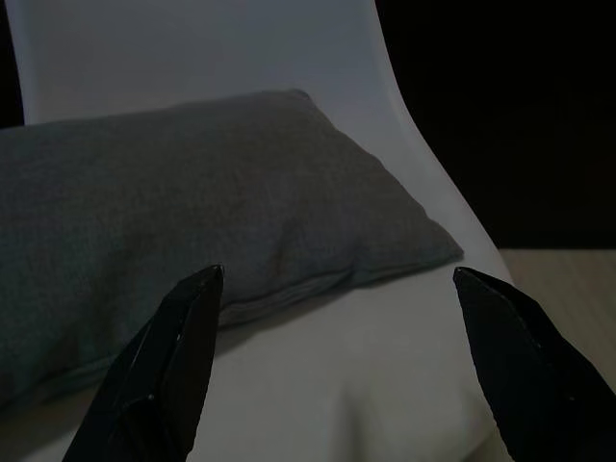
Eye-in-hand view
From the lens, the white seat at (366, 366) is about twenty-four centimetres away.
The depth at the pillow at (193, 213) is twenty-three centimetres.
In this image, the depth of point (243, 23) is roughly forty-one centimetres.
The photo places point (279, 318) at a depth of twenty-six centimetres.
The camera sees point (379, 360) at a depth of twenty-four centimetres.
